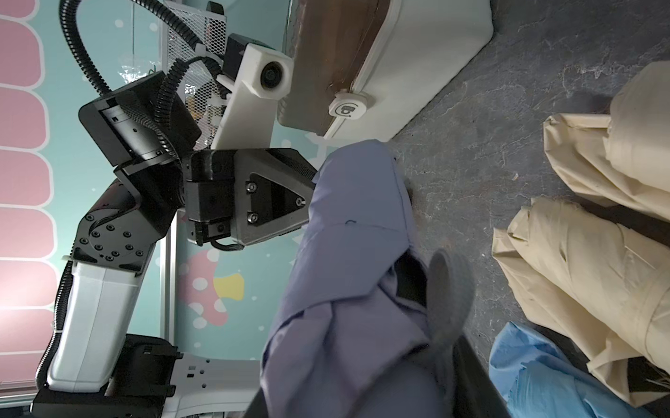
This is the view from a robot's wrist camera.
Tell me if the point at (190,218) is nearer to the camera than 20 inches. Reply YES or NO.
YES
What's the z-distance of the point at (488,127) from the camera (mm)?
351 millimetres
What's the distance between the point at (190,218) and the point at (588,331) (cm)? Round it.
29 centimetres
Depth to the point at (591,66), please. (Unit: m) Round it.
0.23 metres
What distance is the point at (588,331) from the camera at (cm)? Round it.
20 centimetres
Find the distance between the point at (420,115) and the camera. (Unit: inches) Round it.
20 inches
